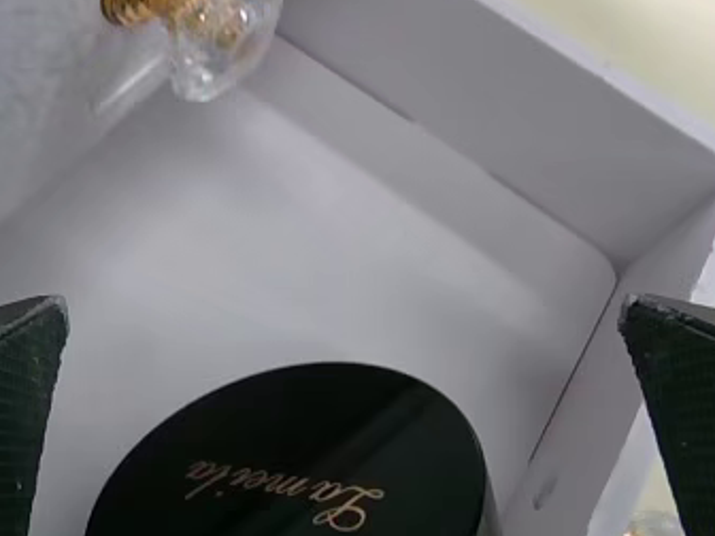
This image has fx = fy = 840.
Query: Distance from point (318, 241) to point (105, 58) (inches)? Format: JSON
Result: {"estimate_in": 3.1}
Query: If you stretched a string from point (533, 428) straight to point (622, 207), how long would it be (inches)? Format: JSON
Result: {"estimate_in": 1.9}
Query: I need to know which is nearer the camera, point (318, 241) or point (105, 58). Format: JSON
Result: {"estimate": "point (105, 58)"}
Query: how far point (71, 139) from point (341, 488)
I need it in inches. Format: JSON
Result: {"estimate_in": 2.2}
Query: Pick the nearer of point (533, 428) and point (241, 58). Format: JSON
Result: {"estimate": "point (241, 58)"}
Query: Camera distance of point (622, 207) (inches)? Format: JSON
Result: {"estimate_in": 6.9}
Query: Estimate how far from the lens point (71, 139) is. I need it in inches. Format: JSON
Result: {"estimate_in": 4.2}
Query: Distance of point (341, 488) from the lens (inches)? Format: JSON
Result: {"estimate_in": 3.6}
